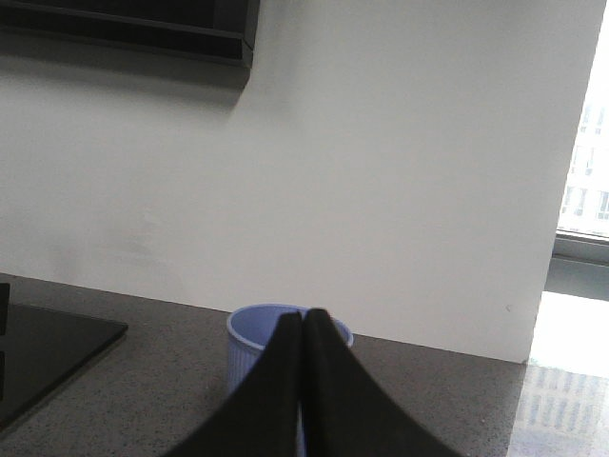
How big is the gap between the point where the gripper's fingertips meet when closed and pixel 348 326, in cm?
50.0

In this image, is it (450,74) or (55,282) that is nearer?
(450,74)

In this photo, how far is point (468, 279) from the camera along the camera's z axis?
573mm

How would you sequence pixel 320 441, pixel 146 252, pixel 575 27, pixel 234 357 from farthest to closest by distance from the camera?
pixel 146 252 → pixel 575 27 → pixel 234 357 → pixel 320 441

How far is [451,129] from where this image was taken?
1.810ft

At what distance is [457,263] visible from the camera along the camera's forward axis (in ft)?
1.878

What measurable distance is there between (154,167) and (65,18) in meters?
0.189

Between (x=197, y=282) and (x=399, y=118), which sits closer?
(x=399, y=118)

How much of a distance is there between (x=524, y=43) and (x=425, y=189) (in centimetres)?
19.3

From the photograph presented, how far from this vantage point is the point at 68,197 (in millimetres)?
607

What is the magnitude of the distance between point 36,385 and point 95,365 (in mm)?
62

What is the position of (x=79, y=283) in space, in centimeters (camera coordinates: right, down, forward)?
(-30.3, 8.6, 62.2)

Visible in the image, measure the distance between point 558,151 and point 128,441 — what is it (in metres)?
0.517

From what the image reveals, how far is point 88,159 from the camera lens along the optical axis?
601 millimetres

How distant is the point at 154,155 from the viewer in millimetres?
598

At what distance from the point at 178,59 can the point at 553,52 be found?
437 mm

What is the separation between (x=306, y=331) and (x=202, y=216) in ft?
1.708

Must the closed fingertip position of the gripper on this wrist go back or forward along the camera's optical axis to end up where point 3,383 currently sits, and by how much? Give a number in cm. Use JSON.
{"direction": "forward", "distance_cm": 25.4}

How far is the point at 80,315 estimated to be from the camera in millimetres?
513

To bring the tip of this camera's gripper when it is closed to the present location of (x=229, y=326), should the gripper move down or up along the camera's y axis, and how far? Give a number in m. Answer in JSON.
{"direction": "down", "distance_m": 0.035}

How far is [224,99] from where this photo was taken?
583 millimetres

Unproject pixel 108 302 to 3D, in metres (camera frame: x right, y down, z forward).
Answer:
(-0.246, 0.103, 0.580)

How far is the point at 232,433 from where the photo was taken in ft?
0.215

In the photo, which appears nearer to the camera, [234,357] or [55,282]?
[234,357]

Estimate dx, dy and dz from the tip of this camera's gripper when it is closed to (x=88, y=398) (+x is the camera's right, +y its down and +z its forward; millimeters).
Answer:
(-179, 114, 264)

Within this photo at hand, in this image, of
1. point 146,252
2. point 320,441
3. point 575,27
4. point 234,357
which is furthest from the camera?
point 146,252

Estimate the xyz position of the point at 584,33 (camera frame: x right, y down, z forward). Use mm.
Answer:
(303, -202, 515)
